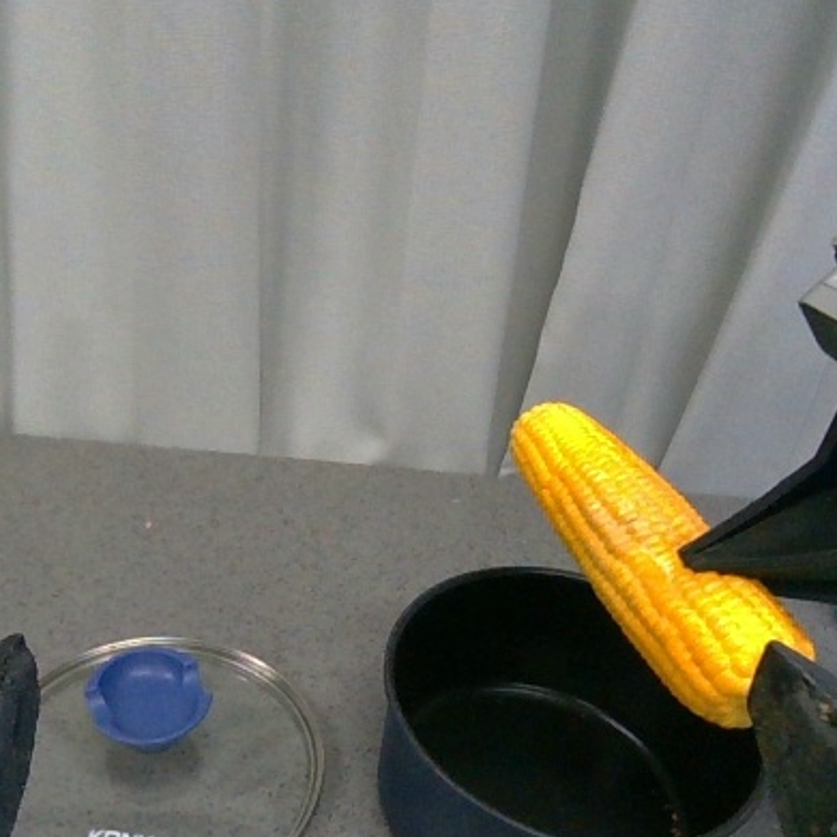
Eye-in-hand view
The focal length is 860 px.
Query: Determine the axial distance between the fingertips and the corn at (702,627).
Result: 14.1cm
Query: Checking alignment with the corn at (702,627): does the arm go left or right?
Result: right
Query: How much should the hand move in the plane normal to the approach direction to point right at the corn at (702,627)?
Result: 11.8cm right, 10.3cm down
